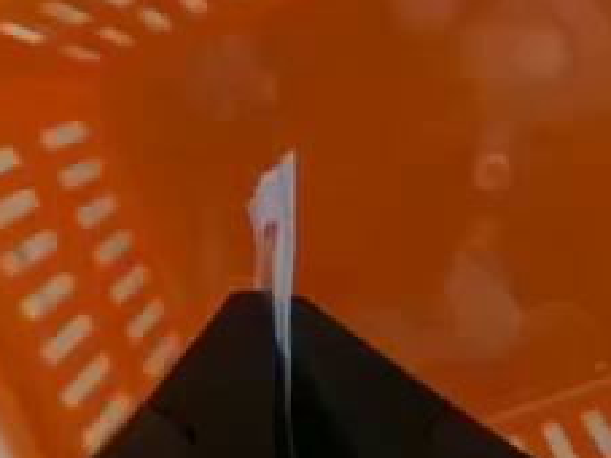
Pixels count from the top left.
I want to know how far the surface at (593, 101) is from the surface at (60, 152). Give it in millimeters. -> around 97 millimeters
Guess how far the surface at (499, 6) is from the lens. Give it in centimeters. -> around 16.2 centimeters
